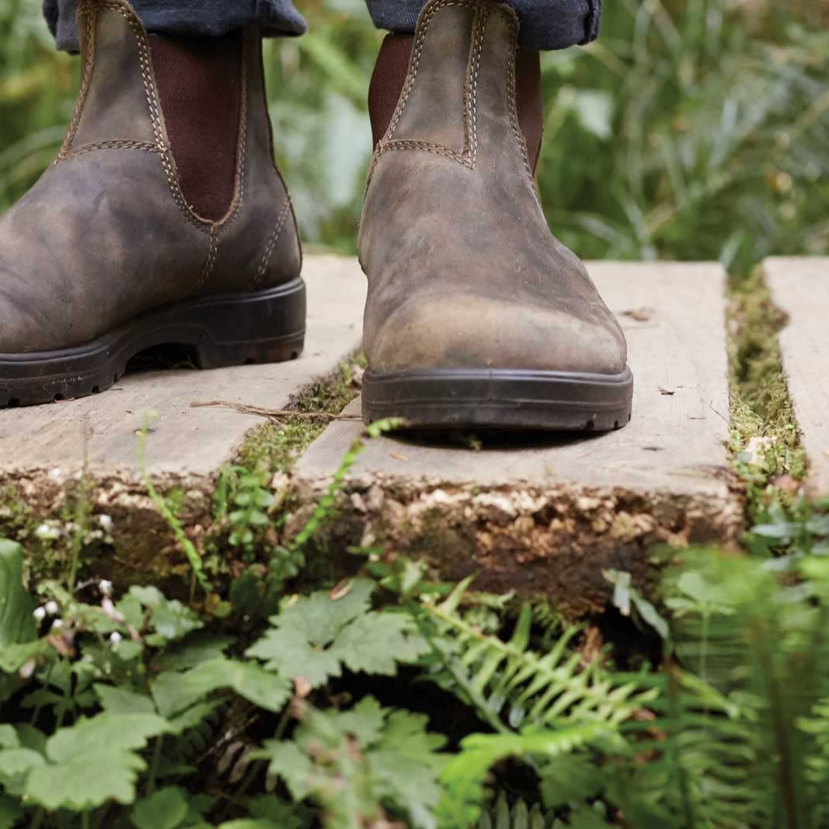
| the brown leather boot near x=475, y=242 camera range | 91.1 cm. |
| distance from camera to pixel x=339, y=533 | 81.9 cm. |
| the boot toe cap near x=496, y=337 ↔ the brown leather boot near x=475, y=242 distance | 7.1 cm. |
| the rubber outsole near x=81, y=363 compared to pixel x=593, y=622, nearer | Pixel x=593, y=622. |
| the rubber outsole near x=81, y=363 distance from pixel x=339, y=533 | 20.7 cm. |
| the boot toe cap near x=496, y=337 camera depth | 85.4 cm. |
